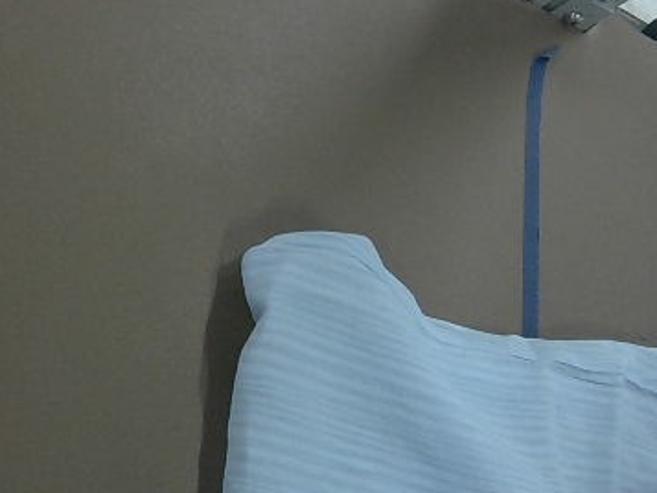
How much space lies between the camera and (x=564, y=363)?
406mm

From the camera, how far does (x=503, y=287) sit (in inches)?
16.22

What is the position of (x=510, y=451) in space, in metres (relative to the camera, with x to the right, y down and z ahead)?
(0.077, 0.087, 0.375)

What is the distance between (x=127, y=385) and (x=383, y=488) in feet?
0.35

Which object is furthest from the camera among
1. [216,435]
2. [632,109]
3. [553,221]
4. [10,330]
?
[632,109]

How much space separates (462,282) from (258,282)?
0.12 m

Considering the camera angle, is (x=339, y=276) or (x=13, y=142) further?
(x=339, y=276)

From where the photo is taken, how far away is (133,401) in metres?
0.29

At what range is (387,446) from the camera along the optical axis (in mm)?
336

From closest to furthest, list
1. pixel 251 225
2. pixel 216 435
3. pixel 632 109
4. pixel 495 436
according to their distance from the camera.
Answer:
pixel 216 435, pixel 251 225, pixel 495 436, pixel 632 109

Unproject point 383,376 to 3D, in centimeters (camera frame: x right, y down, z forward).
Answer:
(2.1, 5.0, 33.6)

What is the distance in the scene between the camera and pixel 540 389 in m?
0.40

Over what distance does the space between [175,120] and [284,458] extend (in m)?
0.14

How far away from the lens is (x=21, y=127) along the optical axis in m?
0.30

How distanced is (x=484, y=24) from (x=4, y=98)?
0.26 metres

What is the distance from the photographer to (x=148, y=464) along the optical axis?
0.960 ft

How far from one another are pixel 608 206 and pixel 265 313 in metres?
0.23

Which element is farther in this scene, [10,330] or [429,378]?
[429,378]

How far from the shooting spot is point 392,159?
0.40 meters

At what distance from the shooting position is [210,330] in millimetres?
322

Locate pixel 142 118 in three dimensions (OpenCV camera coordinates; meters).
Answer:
(-0.072, -0.050, 0.328)

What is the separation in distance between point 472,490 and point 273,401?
97mm

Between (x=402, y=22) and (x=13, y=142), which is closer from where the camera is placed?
(x=13, y=142)
